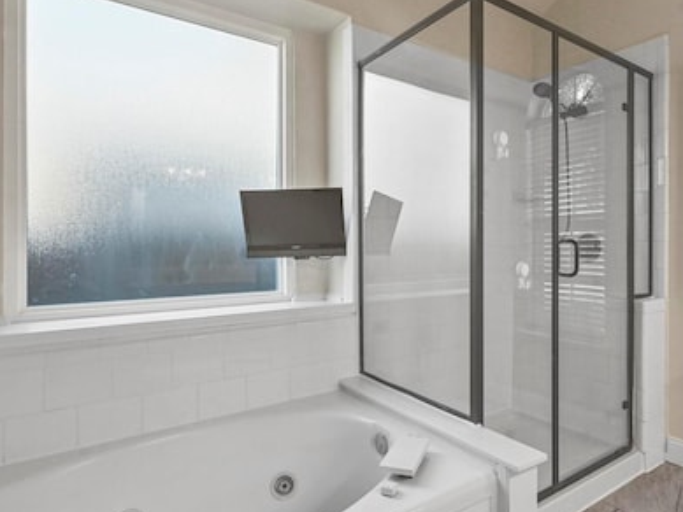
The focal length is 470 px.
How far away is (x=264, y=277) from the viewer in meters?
2.44

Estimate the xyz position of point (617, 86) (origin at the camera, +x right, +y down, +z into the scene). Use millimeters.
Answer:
(1443, -886, 2278)

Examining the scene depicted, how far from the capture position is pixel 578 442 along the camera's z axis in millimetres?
2119

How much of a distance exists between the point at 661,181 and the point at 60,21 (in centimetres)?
289

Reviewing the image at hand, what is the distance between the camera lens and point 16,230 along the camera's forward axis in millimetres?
1928

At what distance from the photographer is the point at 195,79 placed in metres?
2.29

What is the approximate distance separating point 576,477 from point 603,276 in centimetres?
96

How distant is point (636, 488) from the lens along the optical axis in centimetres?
213

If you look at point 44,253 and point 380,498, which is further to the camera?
point 44,253

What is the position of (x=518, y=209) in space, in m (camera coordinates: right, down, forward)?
(0.79, -0.21, 1.99)

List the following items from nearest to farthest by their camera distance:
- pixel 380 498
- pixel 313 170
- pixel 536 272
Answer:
pixel 380 498, pixel 536 272, pixel 313 170

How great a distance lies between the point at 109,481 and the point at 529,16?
7.78 ft

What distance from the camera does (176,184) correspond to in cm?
225

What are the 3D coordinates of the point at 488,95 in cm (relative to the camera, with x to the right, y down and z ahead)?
(60, -65, 182)

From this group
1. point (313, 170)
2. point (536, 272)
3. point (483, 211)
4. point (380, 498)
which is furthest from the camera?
point (313, 170)

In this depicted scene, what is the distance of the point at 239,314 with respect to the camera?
210 centimetres

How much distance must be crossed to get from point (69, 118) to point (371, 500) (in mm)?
1841

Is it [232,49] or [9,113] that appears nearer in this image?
[9,113]

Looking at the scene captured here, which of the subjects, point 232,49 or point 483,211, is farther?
point 232,49

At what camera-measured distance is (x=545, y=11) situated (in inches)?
117

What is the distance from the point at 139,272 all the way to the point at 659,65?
9.28ft

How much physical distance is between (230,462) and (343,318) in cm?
79

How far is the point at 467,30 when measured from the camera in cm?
176
